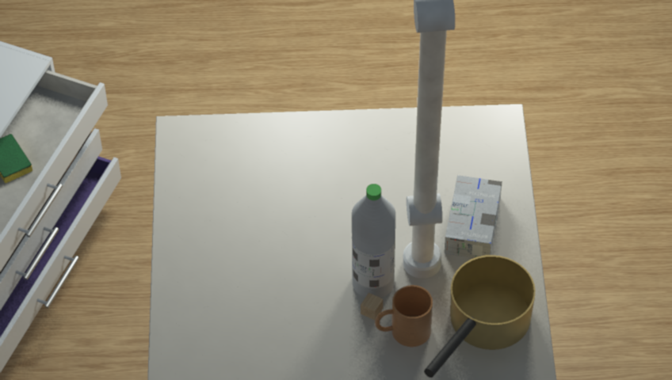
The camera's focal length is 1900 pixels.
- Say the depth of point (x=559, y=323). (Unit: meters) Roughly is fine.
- 4.8 metres
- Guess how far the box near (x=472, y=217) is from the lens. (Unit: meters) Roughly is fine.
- 4.0 metres
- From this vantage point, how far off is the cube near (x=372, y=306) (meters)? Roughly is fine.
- 3.9 metres
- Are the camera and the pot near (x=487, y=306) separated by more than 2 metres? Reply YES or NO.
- YES
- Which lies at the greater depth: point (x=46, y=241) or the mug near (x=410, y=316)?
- Point (x=46, y=241)
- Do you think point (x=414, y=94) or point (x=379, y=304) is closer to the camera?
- Point (x=379, y=304)
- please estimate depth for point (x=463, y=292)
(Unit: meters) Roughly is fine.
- 3.9 metres
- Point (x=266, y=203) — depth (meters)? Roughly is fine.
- 4.1 metres
